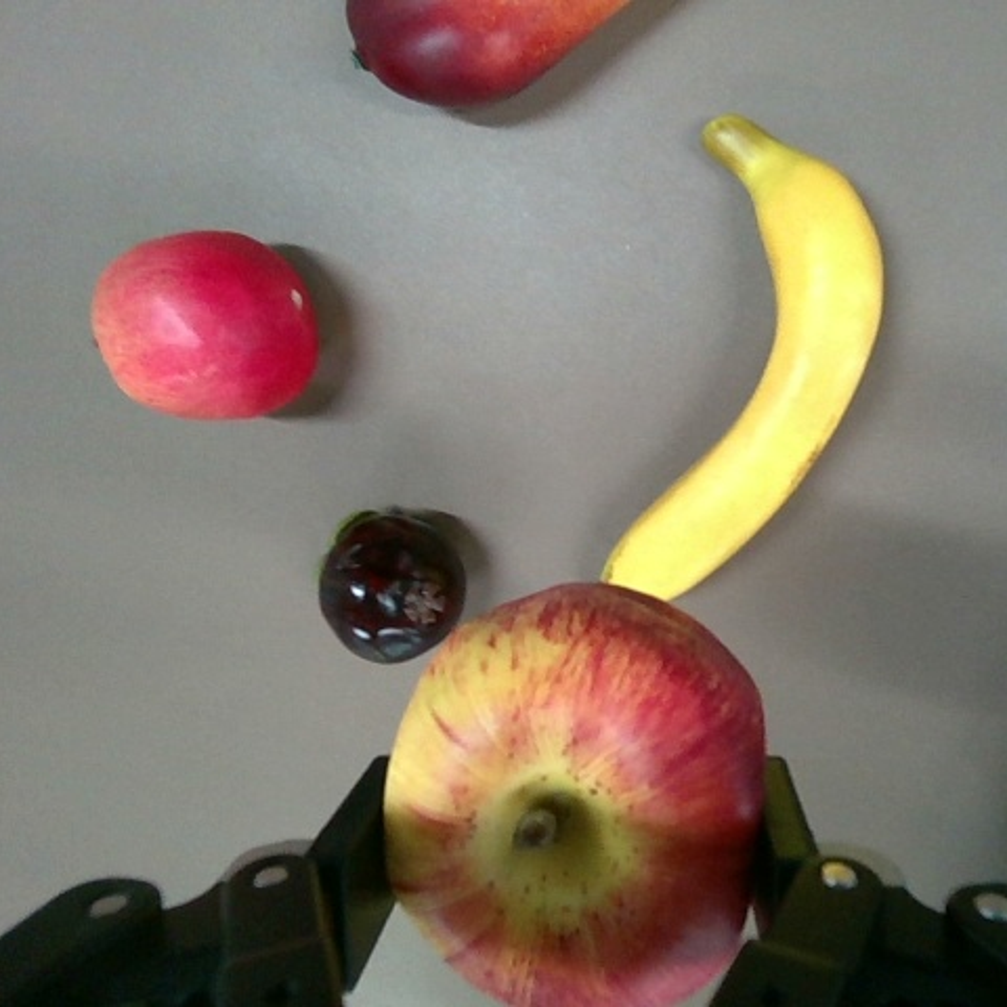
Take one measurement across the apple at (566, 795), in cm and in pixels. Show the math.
True span ~ 6.3 cm
Opposite edges: (387, 795), (762, 795)
Apparent span = 762 - 387 = 375 px
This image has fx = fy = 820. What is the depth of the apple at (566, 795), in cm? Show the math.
Distance = focal length * true span / apparent span = 820 * 6.3 / 375 = 13.8 cm
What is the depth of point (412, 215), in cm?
33.4
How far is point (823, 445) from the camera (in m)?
0.297
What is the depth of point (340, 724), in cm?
40.4
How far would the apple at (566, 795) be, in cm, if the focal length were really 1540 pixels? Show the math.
Distance = focal length * true span / apparent span = 1540 * 6.3 / 375 = 25.9 cm
